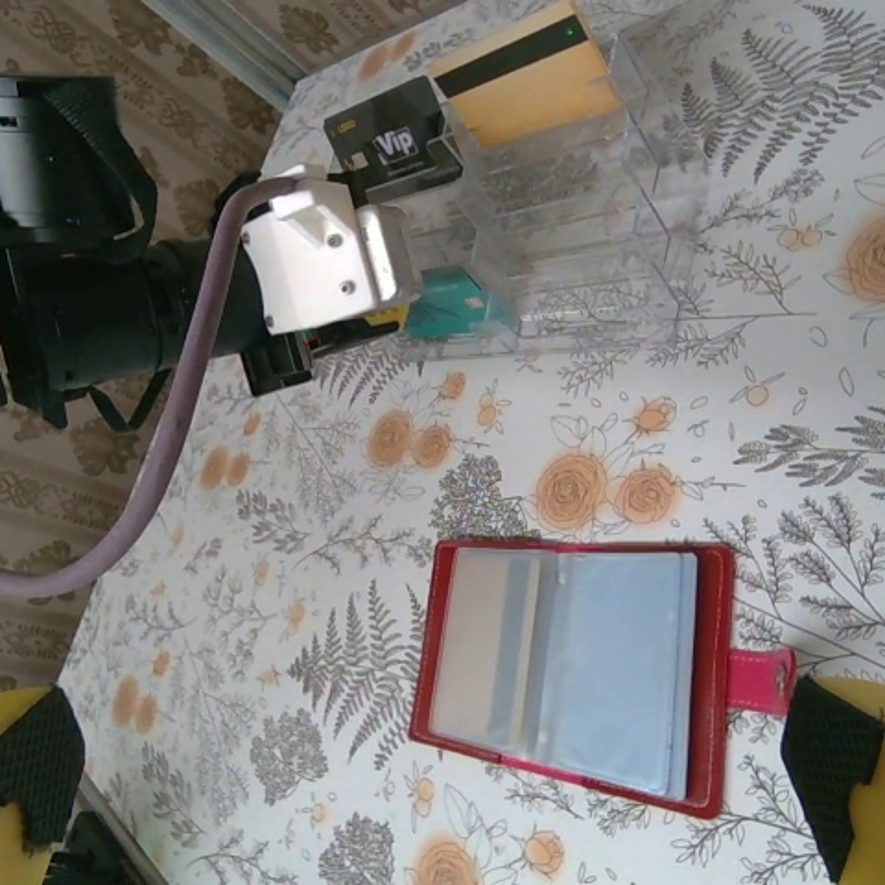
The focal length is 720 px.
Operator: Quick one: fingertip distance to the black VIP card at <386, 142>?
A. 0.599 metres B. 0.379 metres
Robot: B.
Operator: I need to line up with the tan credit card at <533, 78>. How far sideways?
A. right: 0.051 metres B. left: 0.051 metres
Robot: A.
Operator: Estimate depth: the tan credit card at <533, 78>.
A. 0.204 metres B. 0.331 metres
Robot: B.
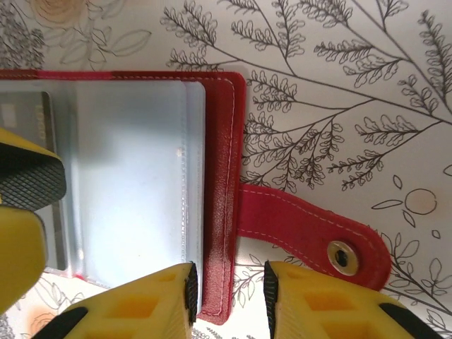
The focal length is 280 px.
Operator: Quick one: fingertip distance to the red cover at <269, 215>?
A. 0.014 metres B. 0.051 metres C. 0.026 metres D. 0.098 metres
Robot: C.
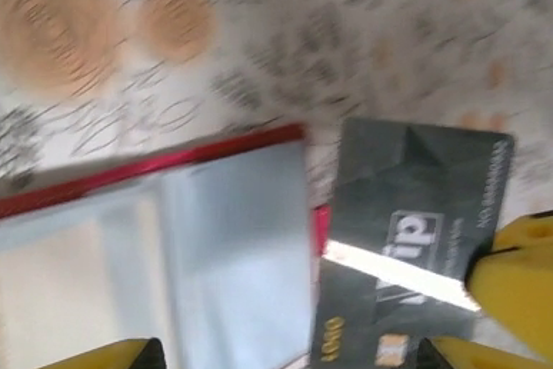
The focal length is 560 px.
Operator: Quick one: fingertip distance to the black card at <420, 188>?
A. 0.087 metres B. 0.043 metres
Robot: A.
